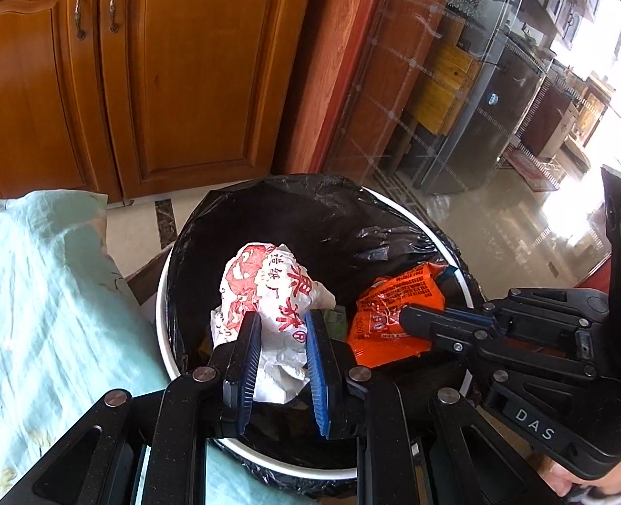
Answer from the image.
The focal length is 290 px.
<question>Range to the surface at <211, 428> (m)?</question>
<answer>0.064</answer>
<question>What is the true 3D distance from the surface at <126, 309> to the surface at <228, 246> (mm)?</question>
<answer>85</answer>
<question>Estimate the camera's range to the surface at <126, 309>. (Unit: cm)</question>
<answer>17.0</answer>
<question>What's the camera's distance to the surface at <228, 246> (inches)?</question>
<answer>7.5</answer>
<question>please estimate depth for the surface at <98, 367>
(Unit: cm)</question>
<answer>12.5</answer>
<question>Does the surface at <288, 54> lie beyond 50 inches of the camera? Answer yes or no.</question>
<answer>No</answer>
